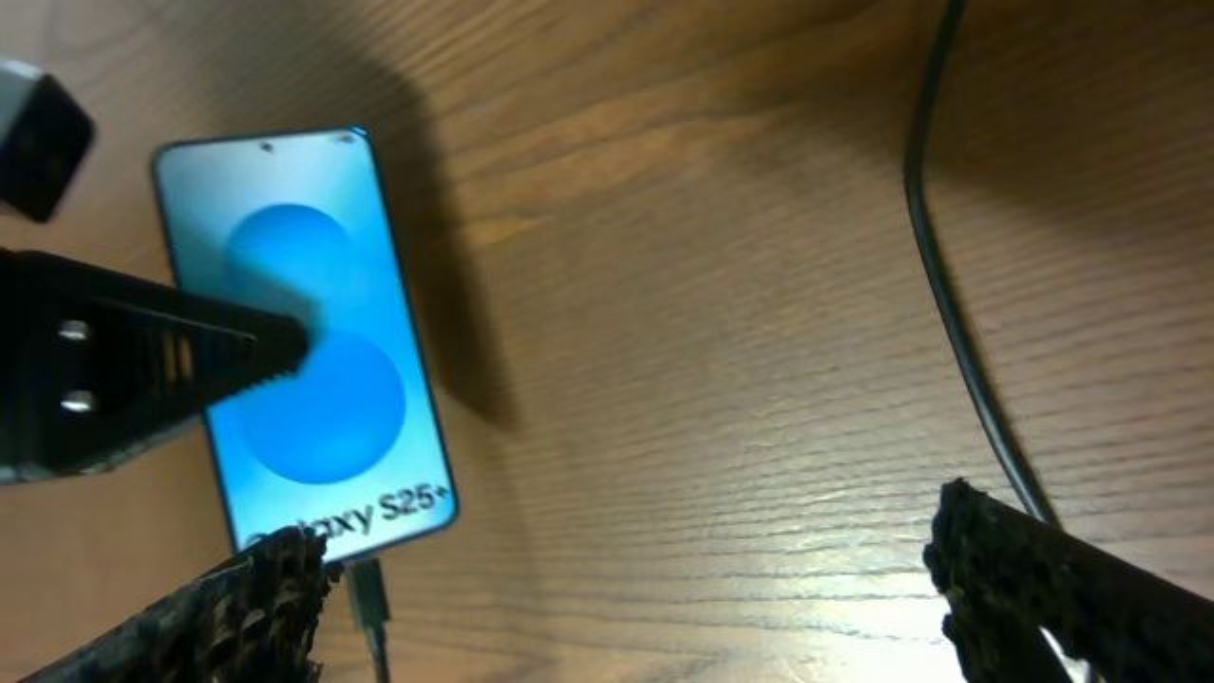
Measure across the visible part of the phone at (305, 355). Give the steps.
Physical size ≈ 15.3 cm
Opposite edges: (255, 137), (352, 554)
Size in the image = √((352 − 255)² + (554 − 137)²) = 428 px
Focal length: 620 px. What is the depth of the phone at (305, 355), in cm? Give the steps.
Distance from the camera = focal length × physical size ÷ size in the image = 620 × 15.3 ÷ 428 = 22.2 cm
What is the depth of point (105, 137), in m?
0.40
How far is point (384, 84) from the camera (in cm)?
27.9
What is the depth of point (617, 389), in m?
0.24
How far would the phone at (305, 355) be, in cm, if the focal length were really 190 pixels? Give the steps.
Distance from the camera = focal length × physical size ÷ size in the image = 190 × 15.3 ÷ 428 = 6.8 cm
